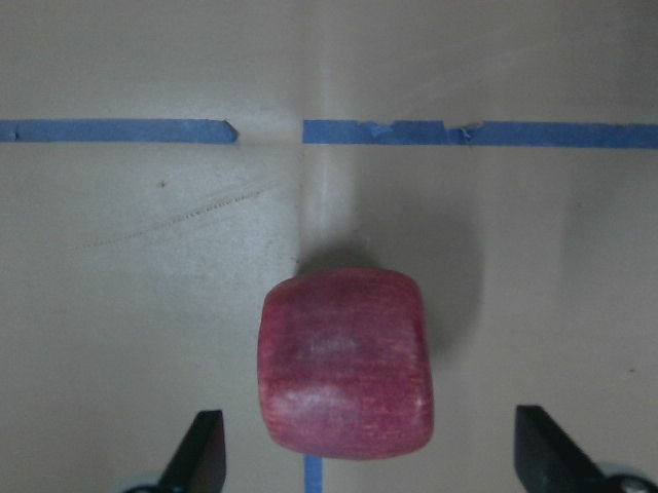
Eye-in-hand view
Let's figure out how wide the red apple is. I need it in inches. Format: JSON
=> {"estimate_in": 2.4}
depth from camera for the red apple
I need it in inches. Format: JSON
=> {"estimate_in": 6.4}
